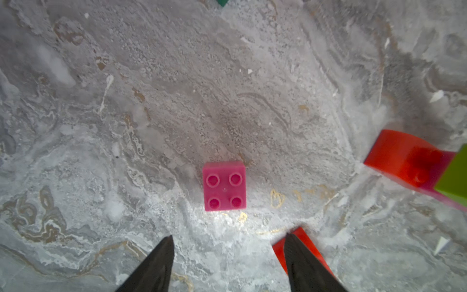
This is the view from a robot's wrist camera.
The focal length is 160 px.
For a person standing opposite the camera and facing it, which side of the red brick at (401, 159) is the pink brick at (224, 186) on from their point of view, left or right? right
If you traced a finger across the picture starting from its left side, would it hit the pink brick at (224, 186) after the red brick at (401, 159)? no
